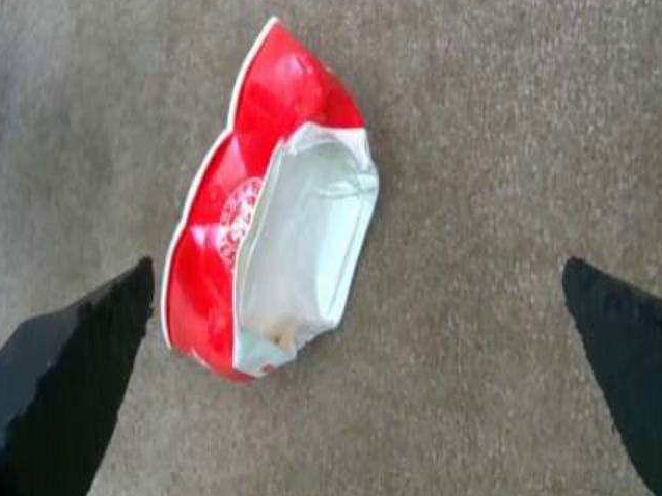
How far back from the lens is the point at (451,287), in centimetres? 24
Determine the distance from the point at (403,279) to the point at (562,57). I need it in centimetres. 11
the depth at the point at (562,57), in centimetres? 24
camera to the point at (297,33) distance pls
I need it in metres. 0.31
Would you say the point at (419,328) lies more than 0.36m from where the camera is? nope
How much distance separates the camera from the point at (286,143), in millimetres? 222
